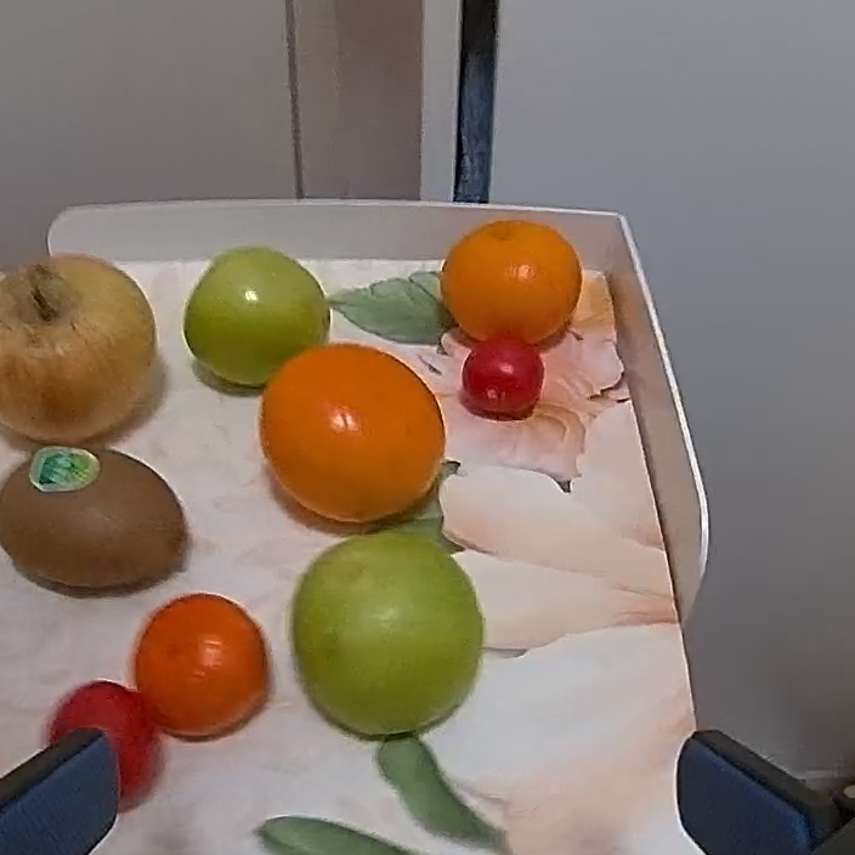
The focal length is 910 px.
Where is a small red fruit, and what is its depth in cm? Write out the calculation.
Position in the image: (106, 707)
Edges: (68, 694), (156, 775)
Span in pixels = √((156 − 68)² + (775 − 694)²) = 120 px
True span ≈ 3.1 cm
Distance = focal length × true span / span in pixels = 910 × 3.1 / 120 = 23.5 cm
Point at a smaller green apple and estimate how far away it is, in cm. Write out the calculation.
Position in the image: (254, 312)
Edges: (192, 354), (308, 272)
Span in pixels = √((308 − 192)² + (354 − 272)²) = 142 px
True span ≈ 5.4 cm
Distance = focal length × true span / span in pixels = 910 × 5.4 / 142 = 34.6 cm
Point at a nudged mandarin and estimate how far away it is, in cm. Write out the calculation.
Position in the image: (349, 426)
Edges: (260, 433), (445, 433)
Span in pixels = 445 − 260 = 185 px
True span ≈ 5.9 cm
Distance = focal length × true span / span in pixels = 910 × 5.9 / 185 = 29.0 cm
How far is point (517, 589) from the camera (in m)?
0.28
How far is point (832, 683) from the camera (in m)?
0.80
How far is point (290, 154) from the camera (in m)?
1.24
